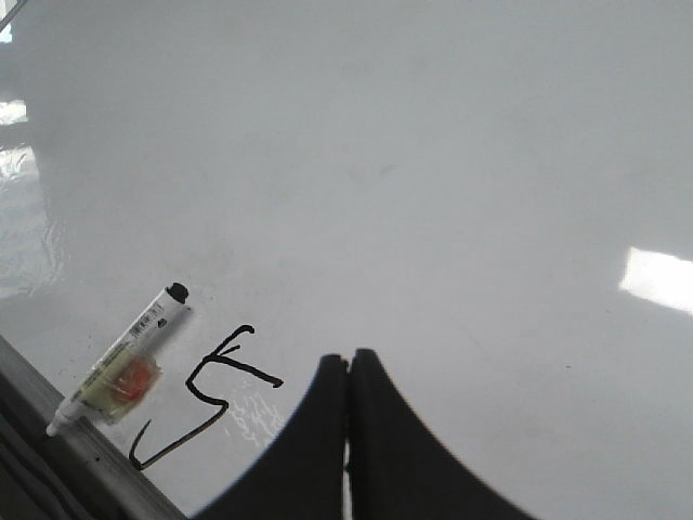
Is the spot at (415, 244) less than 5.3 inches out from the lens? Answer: No.
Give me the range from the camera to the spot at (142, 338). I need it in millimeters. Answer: Around 349 millimeters.
